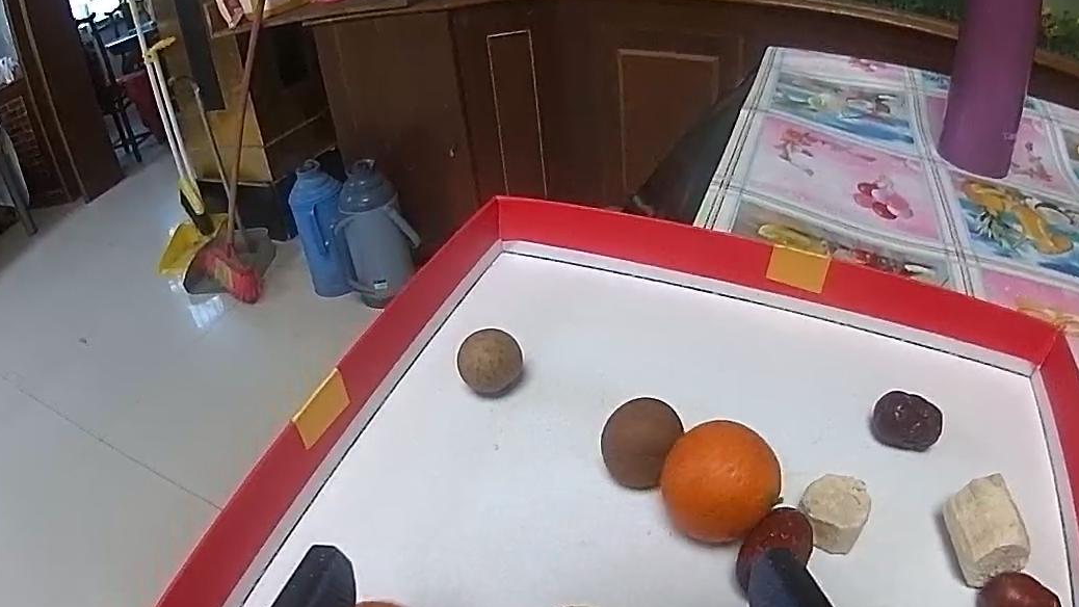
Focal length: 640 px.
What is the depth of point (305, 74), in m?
1.803
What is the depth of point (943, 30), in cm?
96.0
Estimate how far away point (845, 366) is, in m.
0.234
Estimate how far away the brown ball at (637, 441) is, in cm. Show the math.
Physical size: about 2.8 cm
Edges: (617, 484), (658, 399)
Size in the image = sqrt((658 - 617)^2 + (484 - 399)^2) = 94 px
Distance = focal length * physical size / size in the image = 640 * 2.8 / 94 = 19.1 cm
